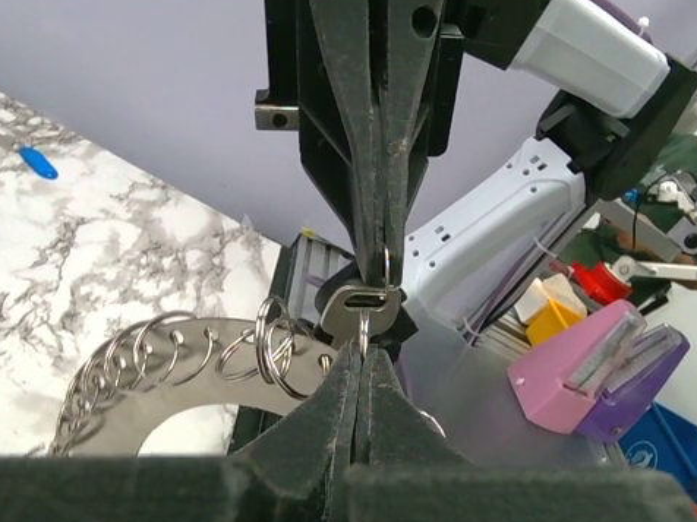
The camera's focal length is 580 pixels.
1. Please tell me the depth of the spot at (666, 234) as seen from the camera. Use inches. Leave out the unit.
32.0
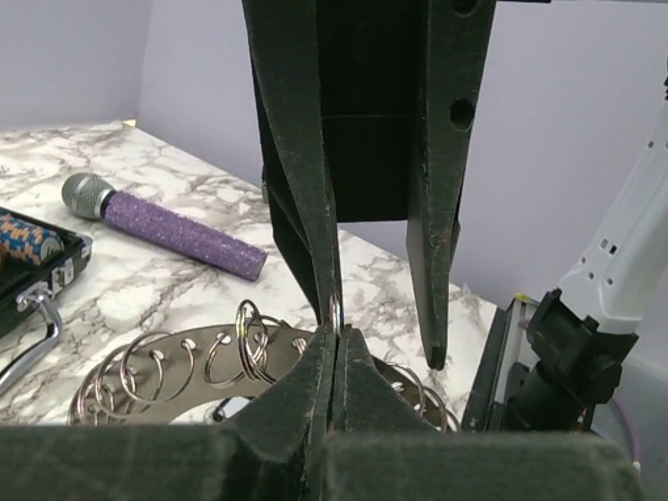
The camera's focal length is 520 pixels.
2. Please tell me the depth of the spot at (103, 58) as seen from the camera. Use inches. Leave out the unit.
33.4
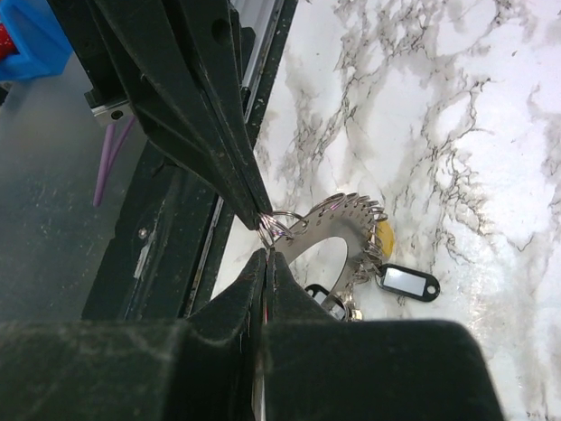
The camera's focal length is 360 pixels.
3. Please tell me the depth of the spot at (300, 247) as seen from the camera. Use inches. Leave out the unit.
7.2
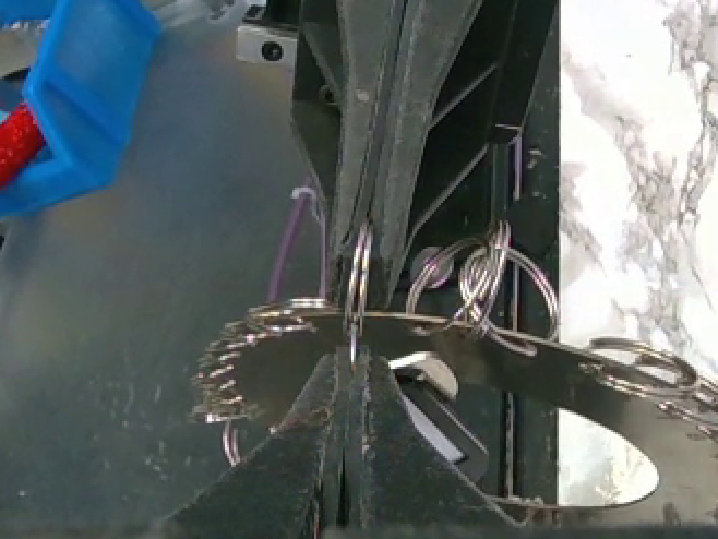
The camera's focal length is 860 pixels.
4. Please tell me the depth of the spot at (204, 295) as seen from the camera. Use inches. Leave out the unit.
25.1
